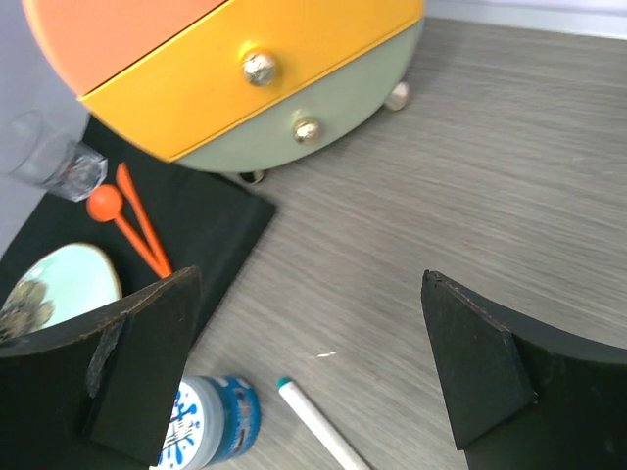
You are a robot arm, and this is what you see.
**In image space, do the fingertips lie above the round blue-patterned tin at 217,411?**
Yes.

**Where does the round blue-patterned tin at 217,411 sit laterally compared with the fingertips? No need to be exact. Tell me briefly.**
It comes to 65 mm left.

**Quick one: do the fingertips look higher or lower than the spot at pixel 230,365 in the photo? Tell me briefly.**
The fingertips are higher in the photo.

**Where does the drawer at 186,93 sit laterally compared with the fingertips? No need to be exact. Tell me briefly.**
It comes to 86 mm left.

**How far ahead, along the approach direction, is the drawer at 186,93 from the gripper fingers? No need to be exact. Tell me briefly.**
Looks like 161 mm.

